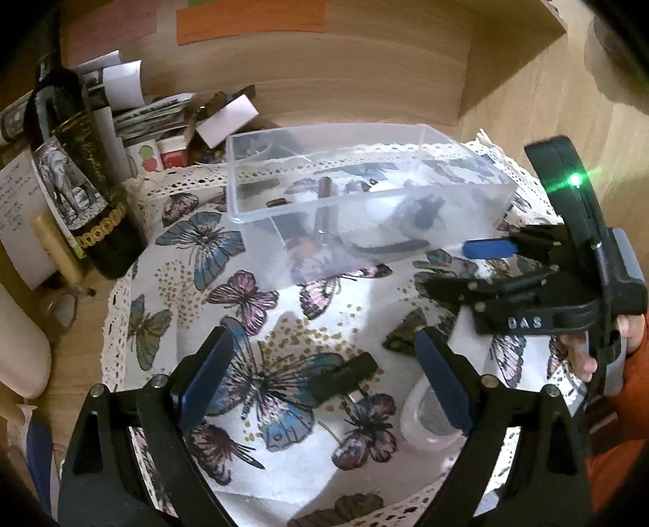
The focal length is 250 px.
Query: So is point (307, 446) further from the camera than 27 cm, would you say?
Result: no
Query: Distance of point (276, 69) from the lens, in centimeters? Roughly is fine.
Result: The depth is 27 cm.
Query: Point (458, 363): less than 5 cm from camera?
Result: no
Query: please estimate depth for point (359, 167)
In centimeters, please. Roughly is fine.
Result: Estimated at 33 cm.
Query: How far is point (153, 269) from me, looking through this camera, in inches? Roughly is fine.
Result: 7 in from the camera.
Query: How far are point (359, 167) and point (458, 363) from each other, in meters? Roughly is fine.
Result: It's about 0.30 m.
